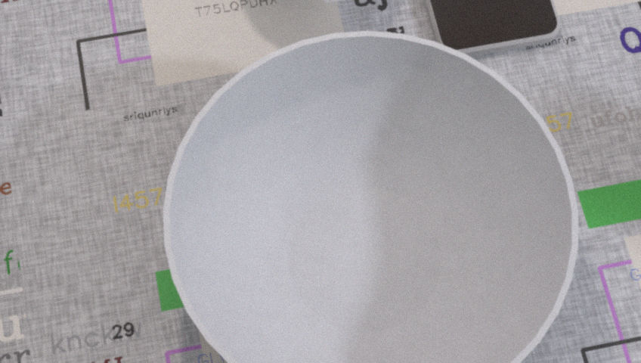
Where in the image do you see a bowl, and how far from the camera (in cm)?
[370, 209], 62.8 cm

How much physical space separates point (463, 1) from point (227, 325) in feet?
0.77

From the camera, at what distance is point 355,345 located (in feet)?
1.96

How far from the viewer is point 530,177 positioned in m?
0.59

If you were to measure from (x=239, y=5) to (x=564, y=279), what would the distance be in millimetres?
252

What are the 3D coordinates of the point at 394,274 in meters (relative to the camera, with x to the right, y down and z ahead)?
(0.038, 0.048, 0.614)

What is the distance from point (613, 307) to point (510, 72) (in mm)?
143

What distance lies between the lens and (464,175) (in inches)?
24.49

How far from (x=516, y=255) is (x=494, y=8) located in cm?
15.4

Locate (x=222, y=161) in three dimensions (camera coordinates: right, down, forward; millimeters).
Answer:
(-49, -10, 601)

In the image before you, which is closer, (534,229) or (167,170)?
(534,229)

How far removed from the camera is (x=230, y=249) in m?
0.60

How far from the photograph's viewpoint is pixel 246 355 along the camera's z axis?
559 mm

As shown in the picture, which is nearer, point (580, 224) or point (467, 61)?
point (467, 61)

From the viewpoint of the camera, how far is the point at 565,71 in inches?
26.23

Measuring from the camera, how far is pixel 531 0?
2.213ft

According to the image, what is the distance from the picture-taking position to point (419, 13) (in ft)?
2.23
